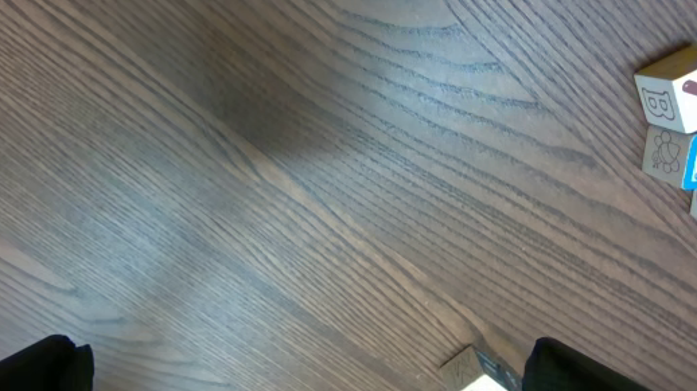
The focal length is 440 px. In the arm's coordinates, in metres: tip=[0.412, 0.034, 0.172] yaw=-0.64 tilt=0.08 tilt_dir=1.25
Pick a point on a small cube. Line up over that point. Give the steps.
Small cube: pixel (680, 81)
Where the gripper would land: (297, 153)
Gap right in the image ≈ 0.181 m
Gap up in the image ≈ 0.049 m
Image right, in the arm's axes = (cos(yaw), sin(yaw)) = (cos(-0.64), sin(-0.64)) = (0.802, -0.597)
Image up, in the arm's axes = (-sin(yaw), cos(yaw)) = (0.597, 0.802)
Move = gap right · image right + gap up · image up = 0.181 · (0.802, -0.597) + 0.049 · (0.597, 0.802) = (0.174, -0.069) m
New position = tip + move = (0.412, 0.034) + (0.174, -0.069) = (0.586, -0.035) m
Distance to move = √(0.174² + (-0.069)²) = 0.187 m
Lined up to begin with (within 0.02 m)? 0.187 ≥ 0.02, so no
